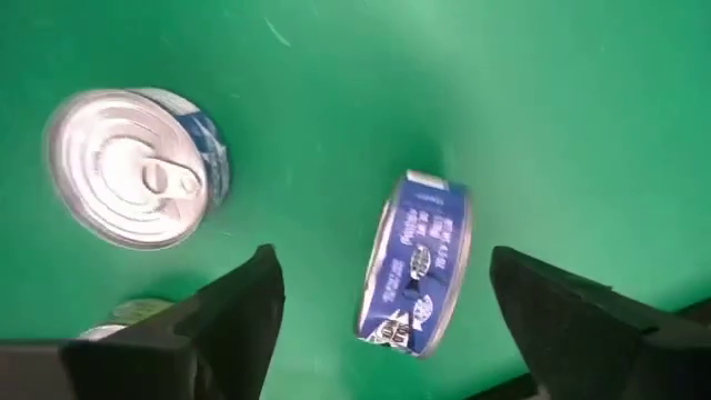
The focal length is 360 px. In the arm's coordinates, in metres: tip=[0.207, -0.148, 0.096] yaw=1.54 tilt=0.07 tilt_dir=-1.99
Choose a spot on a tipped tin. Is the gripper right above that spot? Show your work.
Tipped tin: at (413, 263)
Where the gripper would land: (395, 248)
Gap right in the picture: about 0.006 m
Gap up in the picture: about -0.005 m
Picture right, in the arm's axes = (cos(yaw), sin(yaw)) = (cos(1.54), sin(1.54)) = (0.031, 1.000)
Picture up, in the arm's axes = (-sin(yaw), cos(yaw)) = (-1.000, 0.031)
Move = gap right * picture right + gap up * picture up = 0.006 * (0.031, 1.000) + (-0.005) * (-1.000, 0.031) = (0.005, 0.006) m
New position = tip + move = (0.207, -0.148) + (0.005, 0.006) = (0.212, -0.142) m
Distance to move = sqrt(0.005^2 + 0.006^2) = 0.008 m
Lined up (within 0.02 m)? 0.008 < 0.02, so yes
